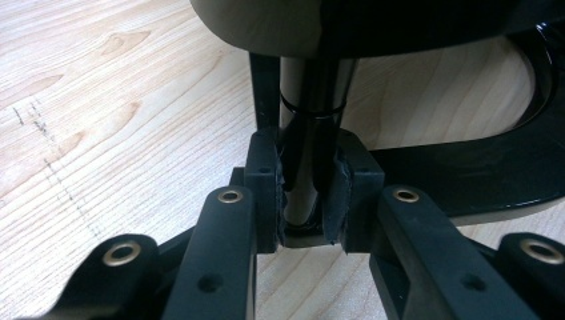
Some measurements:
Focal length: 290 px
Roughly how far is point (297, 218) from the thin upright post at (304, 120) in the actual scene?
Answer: about 4.1 cm
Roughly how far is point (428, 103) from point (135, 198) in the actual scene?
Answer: about 17.3 cm
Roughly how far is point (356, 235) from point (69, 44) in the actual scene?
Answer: about 23.6 cm
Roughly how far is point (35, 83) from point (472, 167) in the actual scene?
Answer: about 25.4 cm
